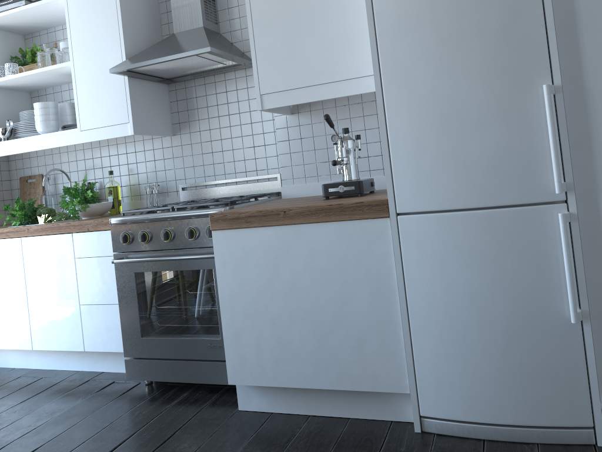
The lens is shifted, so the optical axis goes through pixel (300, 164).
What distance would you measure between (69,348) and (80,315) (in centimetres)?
22

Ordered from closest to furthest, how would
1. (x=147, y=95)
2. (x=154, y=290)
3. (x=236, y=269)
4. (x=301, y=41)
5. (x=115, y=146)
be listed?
(x=236, y=269) < (x=301, y=41) < (x=154, y=290) < (x=147, y=95) < (x=115, y=146)

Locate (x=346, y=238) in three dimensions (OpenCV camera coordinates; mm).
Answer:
(177, 290, 2017)

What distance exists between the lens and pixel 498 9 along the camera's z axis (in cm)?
178

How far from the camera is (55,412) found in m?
2.48

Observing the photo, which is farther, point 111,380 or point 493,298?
point 111,380

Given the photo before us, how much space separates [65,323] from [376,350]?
1.93 meters

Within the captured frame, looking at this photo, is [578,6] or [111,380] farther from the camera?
[111,380]

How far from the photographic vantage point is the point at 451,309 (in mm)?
1856

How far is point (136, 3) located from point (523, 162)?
2.38 m

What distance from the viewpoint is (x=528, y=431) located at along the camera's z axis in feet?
5.83

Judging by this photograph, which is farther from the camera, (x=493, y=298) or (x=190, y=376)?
(x=190, y=376)

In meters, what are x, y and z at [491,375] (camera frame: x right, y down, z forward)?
(0.66, 0.74, 1.81)

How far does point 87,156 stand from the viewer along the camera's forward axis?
11.6ft

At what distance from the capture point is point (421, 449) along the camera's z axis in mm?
1815

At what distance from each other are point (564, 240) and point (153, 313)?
1.89 m

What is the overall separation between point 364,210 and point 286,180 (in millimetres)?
935

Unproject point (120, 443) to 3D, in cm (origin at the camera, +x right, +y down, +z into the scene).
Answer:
(-74, 114, 211)

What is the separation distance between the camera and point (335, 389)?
6.96ft

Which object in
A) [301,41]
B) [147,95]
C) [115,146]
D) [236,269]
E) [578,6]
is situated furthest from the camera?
[115,146]

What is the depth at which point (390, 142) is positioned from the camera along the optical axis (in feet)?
6.37

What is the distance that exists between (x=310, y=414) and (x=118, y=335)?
125 cm

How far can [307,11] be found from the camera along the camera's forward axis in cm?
238
